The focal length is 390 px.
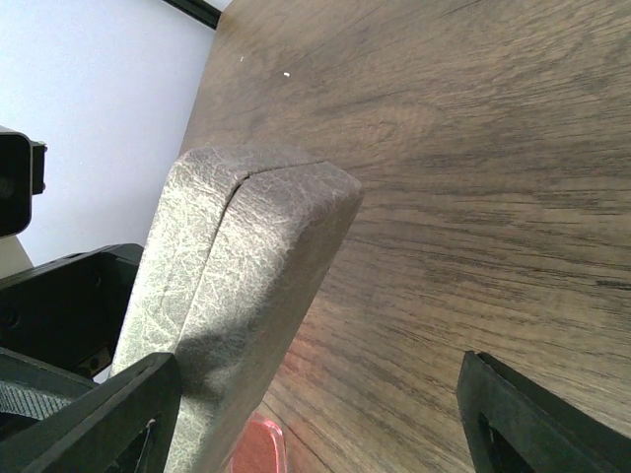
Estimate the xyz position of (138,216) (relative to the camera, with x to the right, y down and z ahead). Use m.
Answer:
(-0.334, -0.038, 0.731)

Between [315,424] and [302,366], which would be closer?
[315,424]

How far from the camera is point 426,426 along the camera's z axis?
0.167 m

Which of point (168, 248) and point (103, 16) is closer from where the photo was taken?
point (168, 248)

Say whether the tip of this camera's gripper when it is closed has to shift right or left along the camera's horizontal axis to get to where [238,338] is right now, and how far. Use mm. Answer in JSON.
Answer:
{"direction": "left", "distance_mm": 19}

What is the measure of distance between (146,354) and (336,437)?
0.483ft

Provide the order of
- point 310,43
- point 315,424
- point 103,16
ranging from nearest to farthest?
point 315,424, point 310,43, point 103,16

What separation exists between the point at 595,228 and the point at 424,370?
0.090 metres

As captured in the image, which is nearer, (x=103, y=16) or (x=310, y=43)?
(x=310, y=43)

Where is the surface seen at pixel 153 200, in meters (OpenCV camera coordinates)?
(-0.311, -0.070, 0.743)

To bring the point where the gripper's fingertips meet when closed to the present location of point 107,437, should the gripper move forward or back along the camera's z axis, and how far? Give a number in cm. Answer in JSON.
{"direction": "back", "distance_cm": 2.8}

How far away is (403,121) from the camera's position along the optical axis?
23.0cm

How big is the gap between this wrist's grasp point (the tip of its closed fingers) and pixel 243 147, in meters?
0.061

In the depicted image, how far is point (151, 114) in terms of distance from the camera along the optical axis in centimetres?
73.2

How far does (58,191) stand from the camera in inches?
25.99

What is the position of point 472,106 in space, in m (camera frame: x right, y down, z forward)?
(0.079, -0.064, 0.190)

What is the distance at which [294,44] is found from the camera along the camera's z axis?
0.396 meters

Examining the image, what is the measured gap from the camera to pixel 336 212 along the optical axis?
0.339 ft

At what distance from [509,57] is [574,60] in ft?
0.104

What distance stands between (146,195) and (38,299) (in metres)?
0.625

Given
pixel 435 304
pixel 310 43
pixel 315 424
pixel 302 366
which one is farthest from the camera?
pixel 310 43

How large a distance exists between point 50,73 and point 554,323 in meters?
0.794

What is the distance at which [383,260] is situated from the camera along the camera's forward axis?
0.702ft

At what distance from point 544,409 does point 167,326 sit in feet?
0.263

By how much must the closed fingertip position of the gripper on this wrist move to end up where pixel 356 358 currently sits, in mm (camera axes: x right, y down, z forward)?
(22, 33, 117)

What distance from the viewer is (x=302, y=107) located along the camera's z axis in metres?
0.346

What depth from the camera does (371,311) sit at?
211mm
